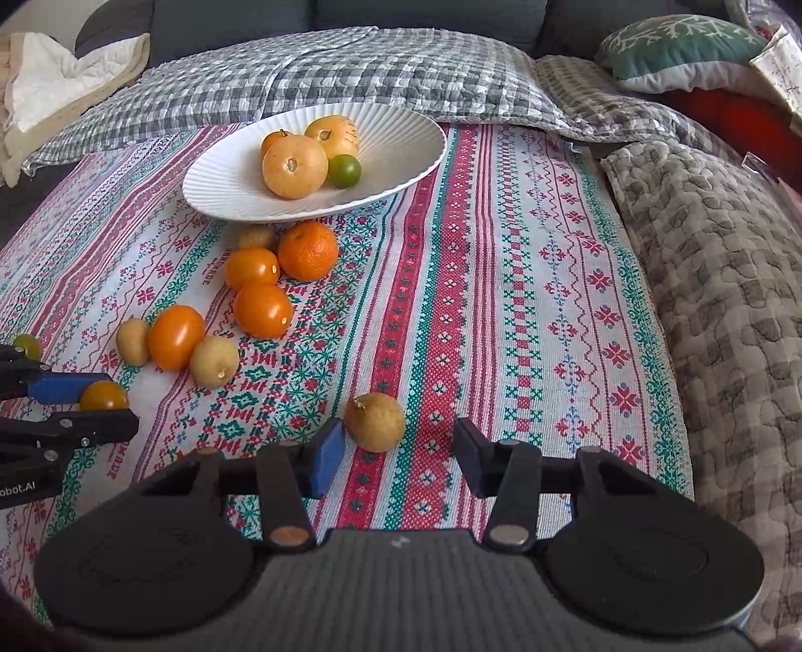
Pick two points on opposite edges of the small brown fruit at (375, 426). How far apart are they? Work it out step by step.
True size ≈ 2.6 cm
Edge pixels: (367, 393), (383, 453)
Apparent size = √((383 − 367)² + (453 − 393)²) = 62 px
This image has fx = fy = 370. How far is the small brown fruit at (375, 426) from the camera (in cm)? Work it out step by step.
Depth = focal length × true size / apparent size = 370 × 2.6 / 62 = 15.5 cm
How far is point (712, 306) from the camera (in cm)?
17.5
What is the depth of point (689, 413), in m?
0.17
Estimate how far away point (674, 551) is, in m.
0.04
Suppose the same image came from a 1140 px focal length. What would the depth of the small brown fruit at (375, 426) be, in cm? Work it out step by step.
Depth = focal length × true size / apparent size = 1140 × 2.6 / 62 = 47.8 cm
